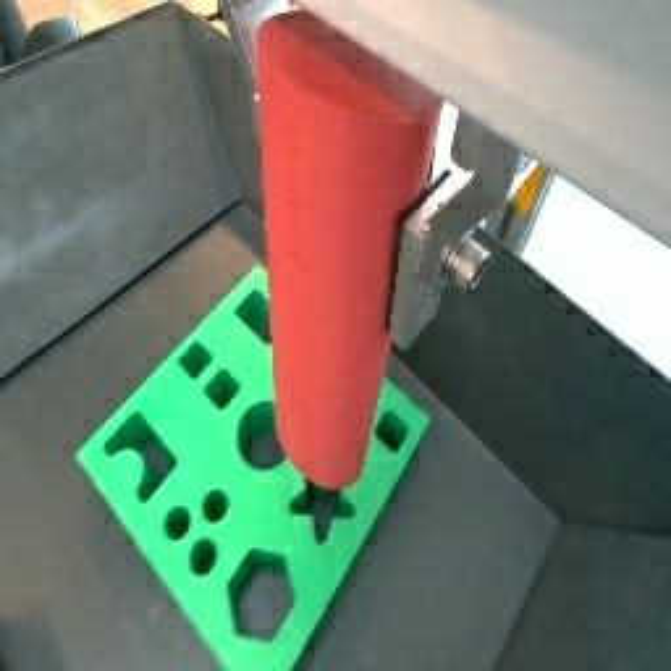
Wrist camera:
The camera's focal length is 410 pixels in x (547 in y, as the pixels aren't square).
How far from the spot at (x=106, y=488) is the spot at (x=567, y=342), in m? Return JSON. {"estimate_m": 0.404}
Tell me the distance from the viewpoint to the spot at (x=567, y=342). (Unit: m) Return JSON. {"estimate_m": 0.347}
Estimate the camera's range to the spot at (x=106, y=488). (Unit: m) Return JSON. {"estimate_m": 0.346}
The spot at (x=271, y=216) — depth, in m? Return JSON. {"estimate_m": 0.135}
What distance separates the spot at (x=425, y=543) from the spot at (x=601, y=383), in m? Return JSON. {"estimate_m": 0.185}
Distance from camera to the spot at (x=399, y=326): does it exceed 0.2 m? Return JSON. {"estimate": false}
